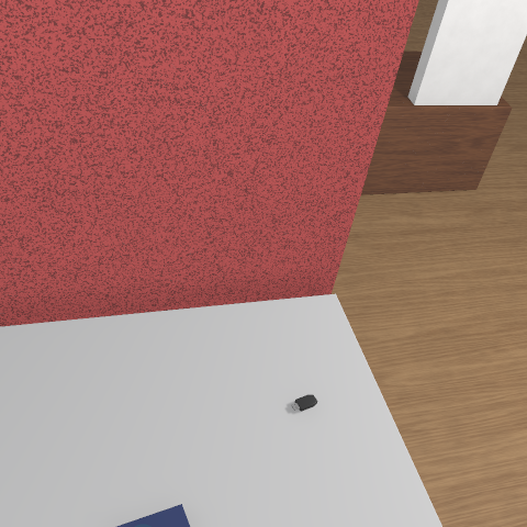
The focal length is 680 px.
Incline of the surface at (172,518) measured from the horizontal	0°
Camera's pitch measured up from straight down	48°
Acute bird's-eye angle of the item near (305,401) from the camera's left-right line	28°
